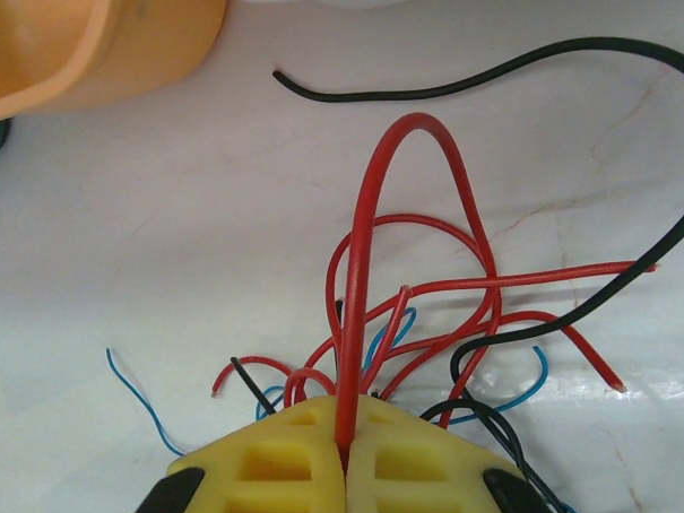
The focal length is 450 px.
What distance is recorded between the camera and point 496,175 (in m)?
0.15

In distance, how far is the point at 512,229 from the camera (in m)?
0.15

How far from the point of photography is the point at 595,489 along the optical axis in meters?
0.16

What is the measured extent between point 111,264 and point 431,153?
19.2 cm

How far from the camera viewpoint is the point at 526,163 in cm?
14.8

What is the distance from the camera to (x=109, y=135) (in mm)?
228

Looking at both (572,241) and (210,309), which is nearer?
(572,241)

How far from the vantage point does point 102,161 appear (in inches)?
9.24

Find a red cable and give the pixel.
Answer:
(357,274)

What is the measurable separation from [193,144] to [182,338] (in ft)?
0.34

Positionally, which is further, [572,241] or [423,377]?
[423,377]

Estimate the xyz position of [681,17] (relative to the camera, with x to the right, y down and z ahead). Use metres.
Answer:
(0.093, -0.066, 0.123)

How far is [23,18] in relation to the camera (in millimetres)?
228

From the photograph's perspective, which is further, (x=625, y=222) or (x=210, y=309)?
(x=210, y=309)

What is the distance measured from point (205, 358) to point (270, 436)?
176 millimetres

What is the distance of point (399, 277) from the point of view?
0.18m

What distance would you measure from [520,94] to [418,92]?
0.03 metres

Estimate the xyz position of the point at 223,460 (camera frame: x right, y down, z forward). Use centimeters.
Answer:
(-1.8, 3.1, 6.6)
